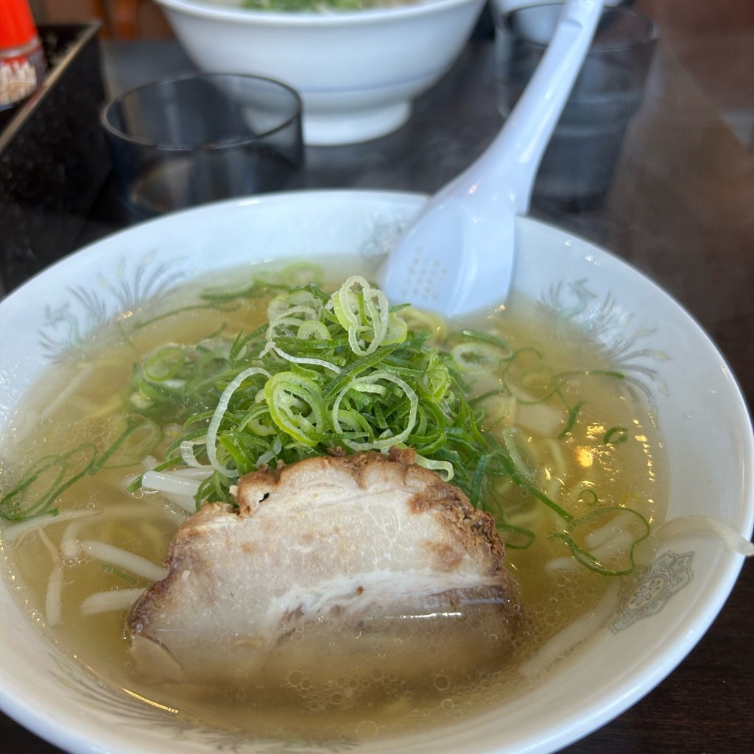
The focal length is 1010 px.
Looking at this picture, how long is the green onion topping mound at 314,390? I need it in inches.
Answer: 3.6 in
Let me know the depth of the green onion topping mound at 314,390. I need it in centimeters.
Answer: 26.8 cm
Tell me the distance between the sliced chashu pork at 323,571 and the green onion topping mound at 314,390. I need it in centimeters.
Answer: 4.9 cm
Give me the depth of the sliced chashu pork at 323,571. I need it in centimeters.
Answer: 24.8 cm
